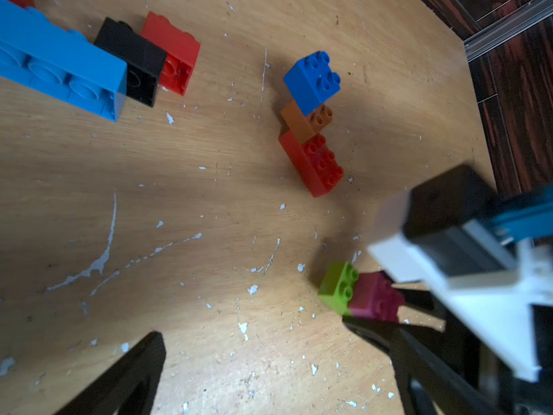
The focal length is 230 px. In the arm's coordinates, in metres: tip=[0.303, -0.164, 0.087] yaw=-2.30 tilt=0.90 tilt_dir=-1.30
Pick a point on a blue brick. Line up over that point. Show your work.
Blue brick: at (311, 80)
Where the gripper would land: (206, 314)
Offset right in the image ~ 0.048 m
Offset up in the image ~ 0.154 m
Image right, in the arm's axes = (cos(yaw), sin(yaw)) = (cos(-2.30), sin(-2.30)) = (-0.666, -0.746)
Image up, in the arm's axes = (-sin(yaw), cos(yaw)) = (0.746, -0.666)
Move = offset right * image right + offset up * image up = 0.048 * (-0.666, -0.746) + 0.154 * (0.746, -0.666) = (0.083, -0.138) m
New position = tip + move = (0.303, -0.164) + (0.083, -0.138) = (0.386, -0.302) m
Distance to move = sqrt(0.083**2 + (-0.138)**2) = 0.161 m
Lined up already (within 0.02 m)? 0.161 >= 0.02, so no
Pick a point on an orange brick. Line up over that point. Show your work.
Orange brick: at (307, 126)
Where the gripper would land: (206, 314)
Offset right in the image ~ 0.061 m
Offset up in the image ~ 0.135 m
Image right, in the arm's axes = (cos(yaw), sin(yaw)) = (cos(-2.30), sin(-2.30)) = (-0.666, -0.746)
Image up, in the arm's axes = (-sin(yaw), cos(yaw)) = (0.746, -0.666)
Move = offset right * image right + offset up * image up = 0.061 * (-0.666, -0.746) + 0.135 * (0.746, -0.666) = (0.060, -0.135) m
New position = tip + move = (0.303, -0.164) + (0.060, -0.135) = (0.363, -0.299) m
Distance to move = sqrt(0.060**2 + (-0.135)**2) = 0.148 m
Lined up already (within 0.02 m)? 0.148 >= 0.02, so no
